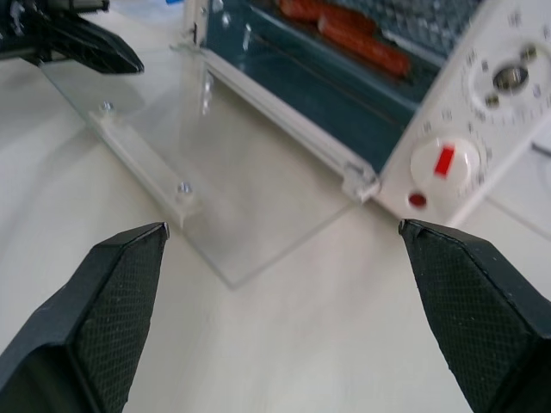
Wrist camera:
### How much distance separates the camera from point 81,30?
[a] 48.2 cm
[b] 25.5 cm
b

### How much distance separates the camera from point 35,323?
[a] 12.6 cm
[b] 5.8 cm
b

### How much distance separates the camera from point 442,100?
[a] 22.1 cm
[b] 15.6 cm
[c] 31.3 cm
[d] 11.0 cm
a

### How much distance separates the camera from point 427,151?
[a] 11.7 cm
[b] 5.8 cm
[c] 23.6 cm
c

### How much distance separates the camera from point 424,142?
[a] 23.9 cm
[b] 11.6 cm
a

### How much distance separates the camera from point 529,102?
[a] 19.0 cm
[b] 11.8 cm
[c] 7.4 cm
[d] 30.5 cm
a

